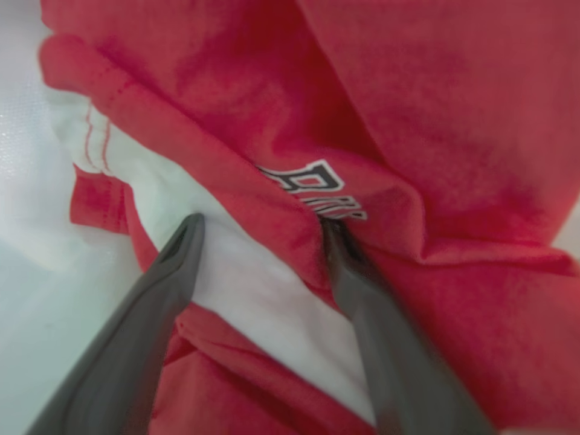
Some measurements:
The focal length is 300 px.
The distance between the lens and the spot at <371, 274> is 8.2 centimetres.
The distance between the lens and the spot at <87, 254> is 11.3 centimetres.
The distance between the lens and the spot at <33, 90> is 9.2 centimetres.
